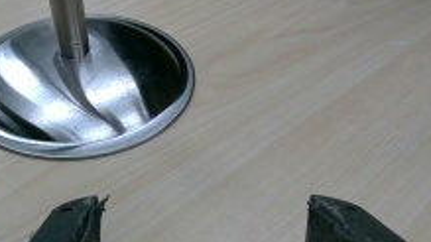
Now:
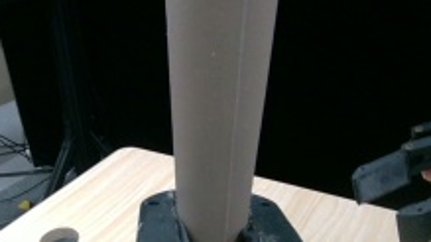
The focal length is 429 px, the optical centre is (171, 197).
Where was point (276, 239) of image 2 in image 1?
on the gripper
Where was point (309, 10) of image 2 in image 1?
out of view
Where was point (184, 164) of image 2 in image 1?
moved
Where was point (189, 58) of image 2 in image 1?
moved
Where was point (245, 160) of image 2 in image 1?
moved
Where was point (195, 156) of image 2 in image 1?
moved
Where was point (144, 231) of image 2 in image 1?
on the gripper
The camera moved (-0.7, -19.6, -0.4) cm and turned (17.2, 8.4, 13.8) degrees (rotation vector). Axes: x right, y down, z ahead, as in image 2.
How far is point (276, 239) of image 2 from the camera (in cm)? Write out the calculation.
In image 1: it moves with the camera, so can't triangulate
Depth ≈ 8.6 cm
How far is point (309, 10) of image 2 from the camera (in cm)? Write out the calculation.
In image 1: out of view, so can't triangulate
Depth ≈ 95.2 cm
